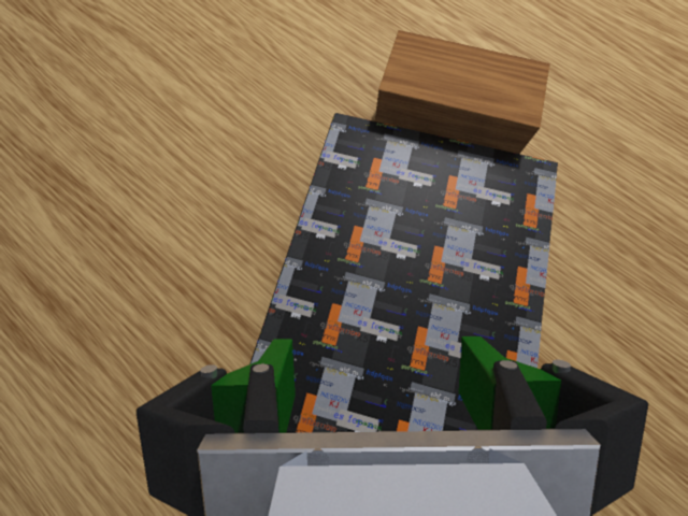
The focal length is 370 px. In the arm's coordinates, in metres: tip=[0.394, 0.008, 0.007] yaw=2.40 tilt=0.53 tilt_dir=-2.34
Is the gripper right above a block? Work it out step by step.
Block: at (462, 92)
Going straight down, the gripper lands at: (365, 371)
Offset right in the image ≈ 0.065 m
Offset up in the image ≈ 0.167 m
Image right, in the arm's axes = (cos(yaw), sin(yaw)) = (cos(2.40), sin(2.40)) = (-0.737, 0.675)
Image up, in the arm's axes = (-sin(yaw), cos(yaw)) = (-0.675, -0.737)
Move = offset right × image right + offset up × image up = 0.065 × (-0.737, 0.675) + 0.167 × (-0.675, -0.737) = (-0.161, -0.079) m
Target = tip + move = (0.394, 0.008) + (-0.161, -0.079) = (0.233, -0.071) m
Distance to move = √((-0.161)² + (-0.079)²) = 0.179 m
Lined up (within 0.02 m)? 0.179 ≥ 0.02, so no
